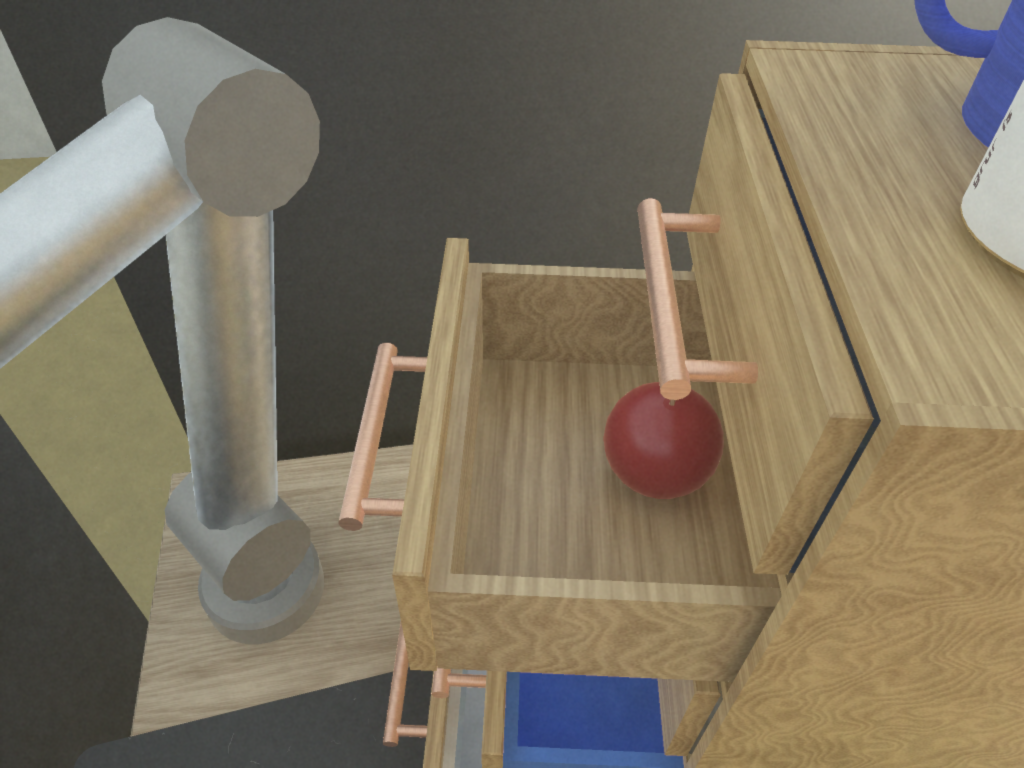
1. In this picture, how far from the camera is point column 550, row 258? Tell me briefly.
About 79.4 centimeters.
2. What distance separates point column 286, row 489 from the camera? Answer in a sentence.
It's roughly 77.9 centimeters from the lens.
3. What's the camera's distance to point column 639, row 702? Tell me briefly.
53.0 centimeters or so.
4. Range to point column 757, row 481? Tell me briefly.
Estimated at 27.3 centimeters.
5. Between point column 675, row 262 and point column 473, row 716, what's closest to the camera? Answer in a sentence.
I'd say point column 473, row 716.
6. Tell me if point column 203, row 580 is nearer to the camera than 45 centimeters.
No
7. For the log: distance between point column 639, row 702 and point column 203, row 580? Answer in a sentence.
The distance is about 38.6 centimeters.
